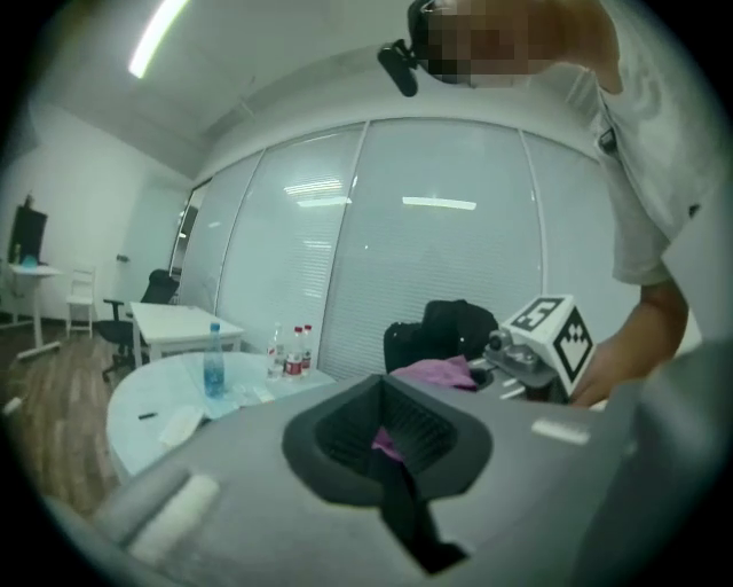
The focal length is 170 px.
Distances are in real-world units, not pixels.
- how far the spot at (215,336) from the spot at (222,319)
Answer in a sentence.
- A string stretched from the spot at (215,336) to the spot at (222,319) would measure 1.115 meters.
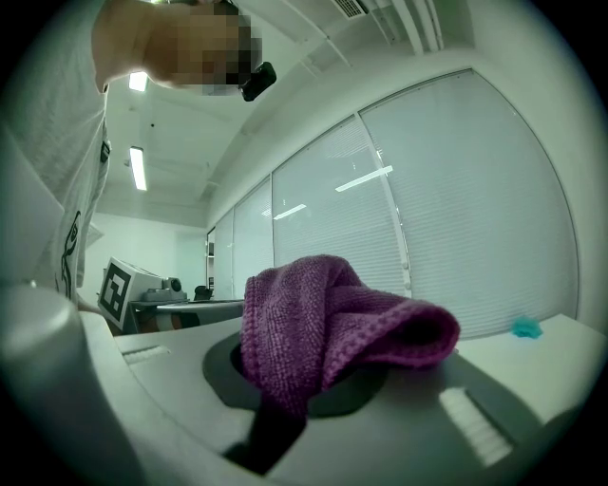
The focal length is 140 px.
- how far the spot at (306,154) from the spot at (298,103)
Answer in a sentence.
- A string stretched from the spot at (306,154) to the spot at (298,103) would measure 0.924 meters.
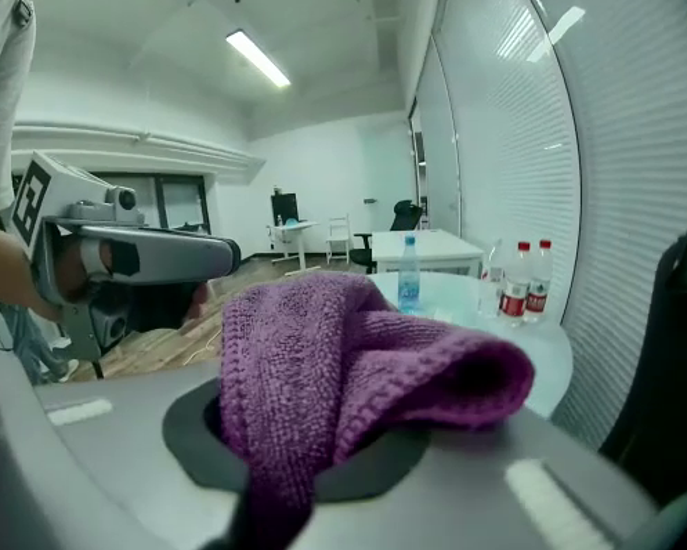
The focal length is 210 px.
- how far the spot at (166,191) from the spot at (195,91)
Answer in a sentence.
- A string stretched from the spot at (166,191) to the spot at (195,91) would measure 1.769 meters.
